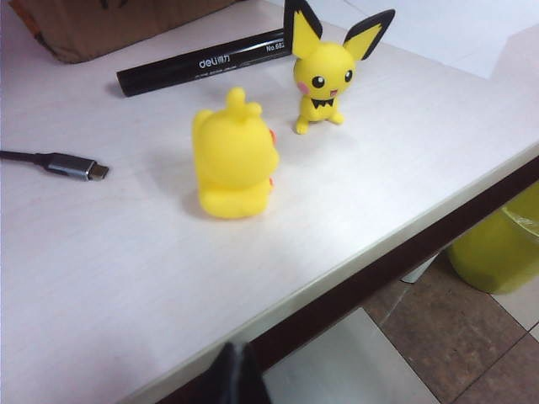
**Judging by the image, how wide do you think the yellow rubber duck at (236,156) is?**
Approximately 1.5 inches

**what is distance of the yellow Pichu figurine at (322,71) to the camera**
Approximately 7.9 inches

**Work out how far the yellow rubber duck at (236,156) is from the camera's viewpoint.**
Approximately 6.3 inches

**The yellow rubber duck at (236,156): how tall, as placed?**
Approximately 2.3 inches

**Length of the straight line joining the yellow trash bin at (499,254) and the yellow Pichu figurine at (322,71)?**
Approximately 32.7 inches

